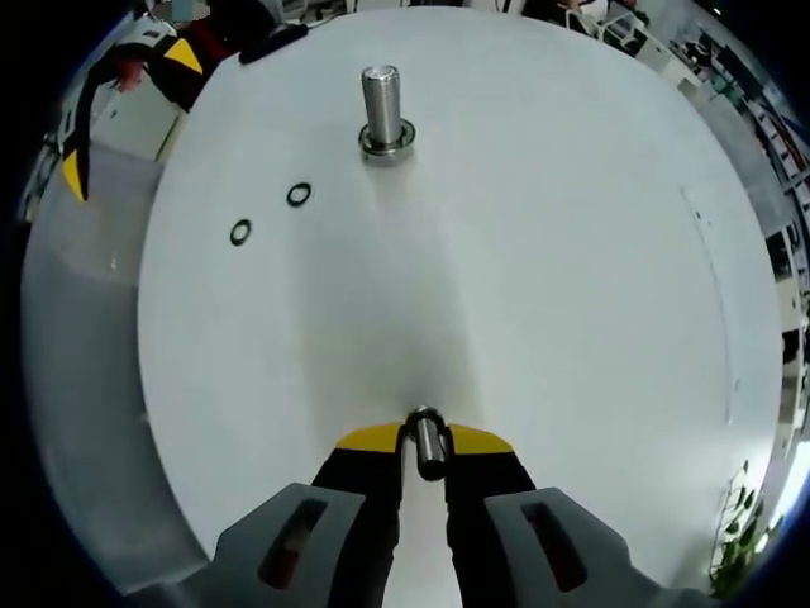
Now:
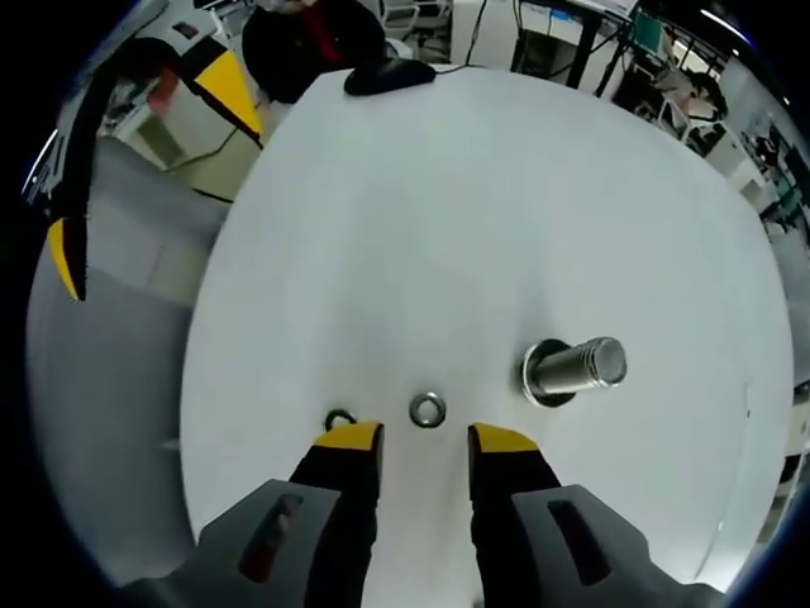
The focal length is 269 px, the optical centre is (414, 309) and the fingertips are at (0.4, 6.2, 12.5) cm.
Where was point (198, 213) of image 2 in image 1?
[144, 172]
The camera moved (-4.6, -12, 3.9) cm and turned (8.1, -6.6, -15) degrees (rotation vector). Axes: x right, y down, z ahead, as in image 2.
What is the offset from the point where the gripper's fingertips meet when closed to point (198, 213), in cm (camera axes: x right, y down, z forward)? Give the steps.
Match in image 1: (144, 172)
Lens distortion: too large to triangulate
Estimated depth ~ 16.9 cm
Right of the camera ~ -19.3 cm
Down from the camera ~ -8.6 cm
Offset = (right, down, depth) - fingertips = (-19.3, -8.6, 16.9) - (0.4, 6.2, 12.5) = (-19.7, -14.8, 4.4) cm
Would the fingertips close on that exact spot? no
